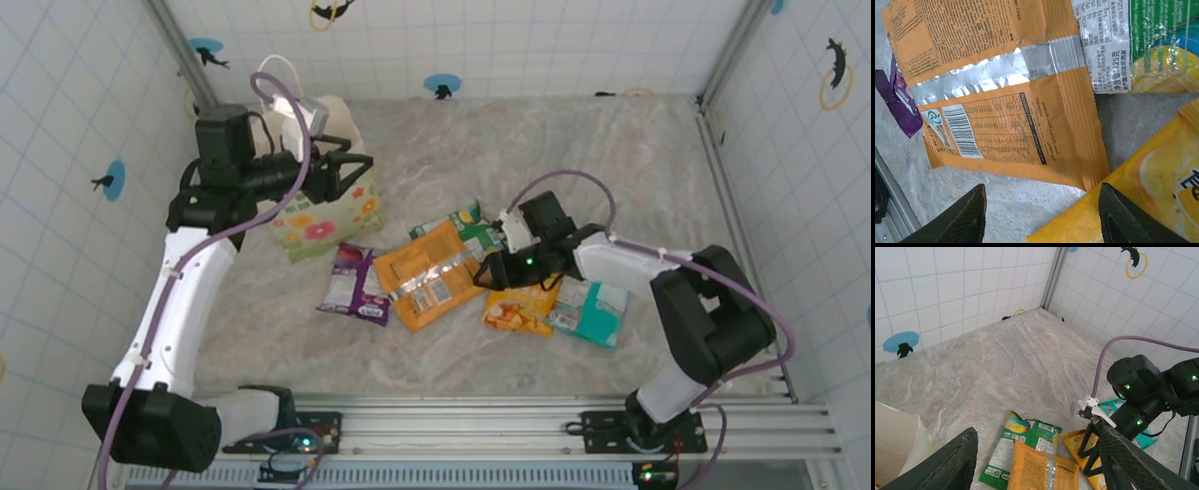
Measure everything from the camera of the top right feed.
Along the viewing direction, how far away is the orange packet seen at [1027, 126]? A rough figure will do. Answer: About 0.11 meters.
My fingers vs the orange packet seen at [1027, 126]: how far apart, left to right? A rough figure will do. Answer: Approximately 0.01 meters left.
